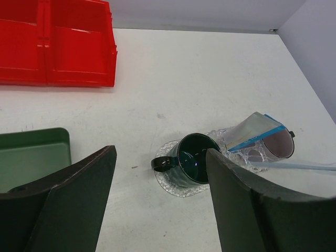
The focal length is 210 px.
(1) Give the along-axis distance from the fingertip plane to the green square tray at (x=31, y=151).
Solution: about 0.099 meters
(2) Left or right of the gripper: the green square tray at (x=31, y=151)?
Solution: left
